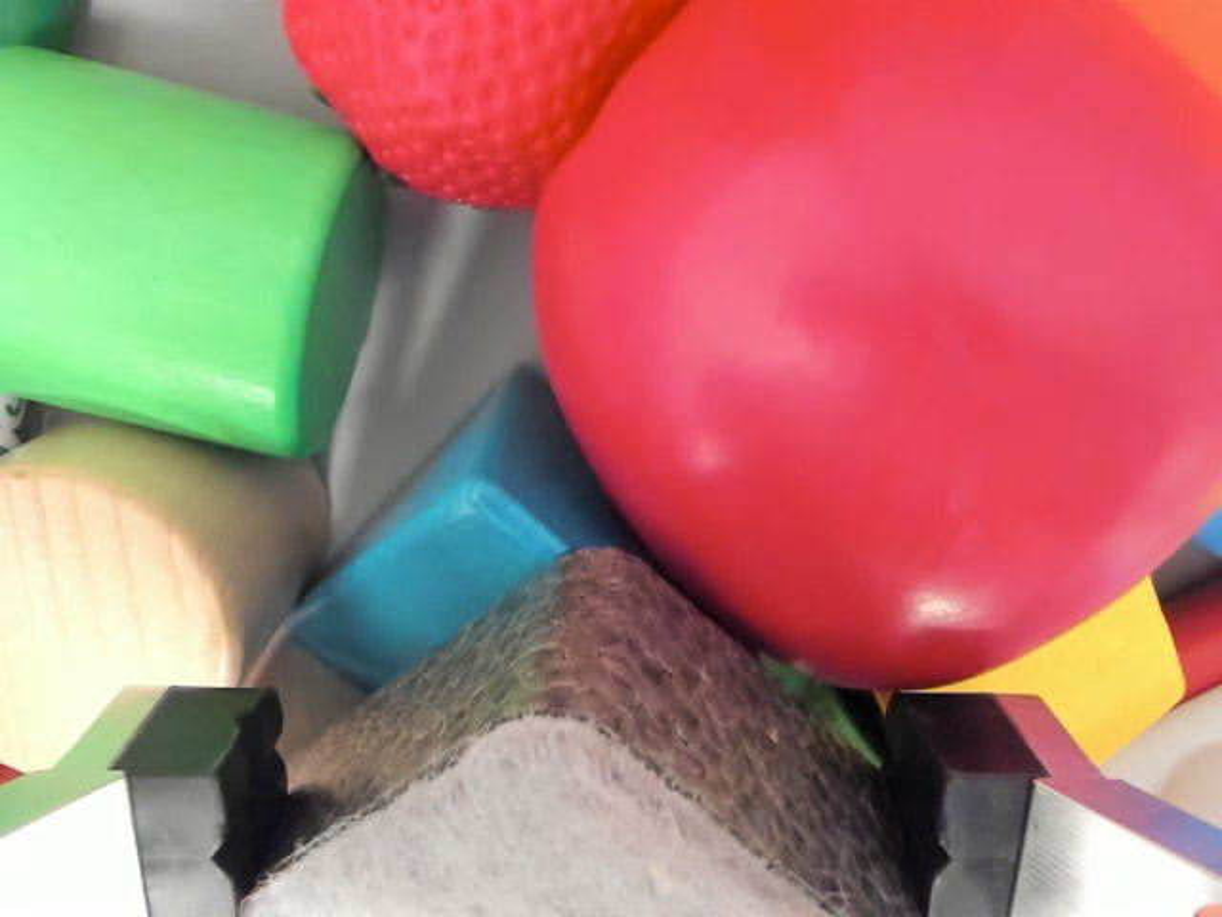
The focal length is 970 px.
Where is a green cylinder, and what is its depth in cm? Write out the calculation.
Pixel: (193, 234)
Edge pixels: (130, 421), (205, 94)
Size in the image = √((205 − 130)² + (421 − 94)²) = 335 px
True size ≈ 4.0 cm
Distance from the camera = focal length × true size / size in the image = 970 × 4.0 / 335 = 11.6 cm
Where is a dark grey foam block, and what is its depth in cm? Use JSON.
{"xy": [520, 793], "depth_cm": 7.6}
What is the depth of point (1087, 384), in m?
0.083
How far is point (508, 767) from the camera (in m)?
0.076
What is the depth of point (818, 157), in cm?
8.5
